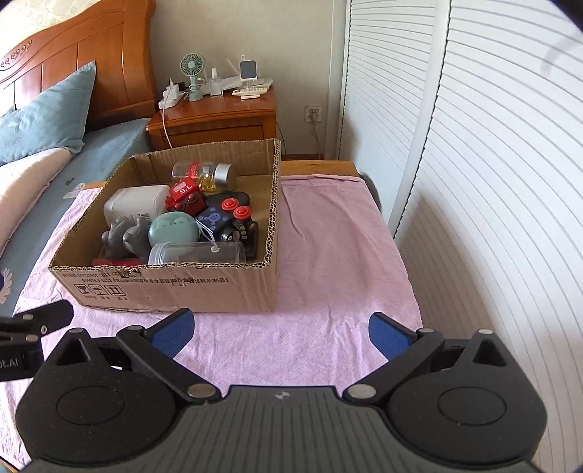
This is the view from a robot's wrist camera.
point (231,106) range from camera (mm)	867
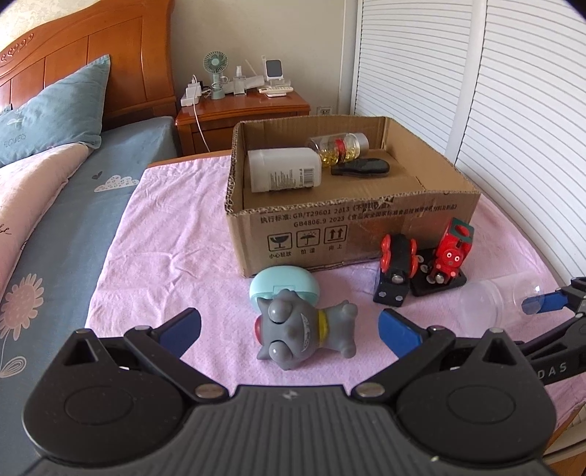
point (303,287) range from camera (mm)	221
